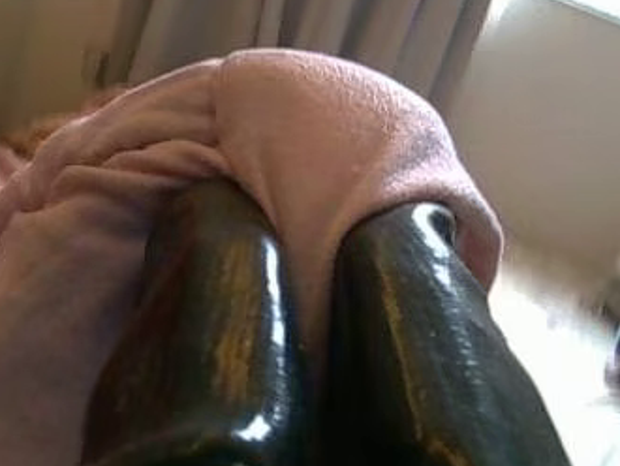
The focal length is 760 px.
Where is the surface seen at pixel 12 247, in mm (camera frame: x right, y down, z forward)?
(-40, 2, 97)

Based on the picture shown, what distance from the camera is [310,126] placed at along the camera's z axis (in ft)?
0.277

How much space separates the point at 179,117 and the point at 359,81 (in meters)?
0.023

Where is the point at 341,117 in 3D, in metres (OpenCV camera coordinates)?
(0.003, -0.013, 0.084)

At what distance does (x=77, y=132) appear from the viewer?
108 millimetres

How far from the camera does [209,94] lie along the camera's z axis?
0.094 metres

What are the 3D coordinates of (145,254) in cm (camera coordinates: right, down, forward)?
(-2.0, 0.3, 8.8)

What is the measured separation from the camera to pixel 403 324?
0.205ft

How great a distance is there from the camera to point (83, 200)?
9.2cm

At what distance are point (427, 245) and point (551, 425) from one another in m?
0.019

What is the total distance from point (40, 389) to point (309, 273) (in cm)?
4.6

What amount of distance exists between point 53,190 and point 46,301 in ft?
0.048

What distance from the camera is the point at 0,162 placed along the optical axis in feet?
2.976

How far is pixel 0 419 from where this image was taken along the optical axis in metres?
0.100

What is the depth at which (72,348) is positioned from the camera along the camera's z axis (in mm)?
97

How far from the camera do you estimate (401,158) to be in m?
0.082
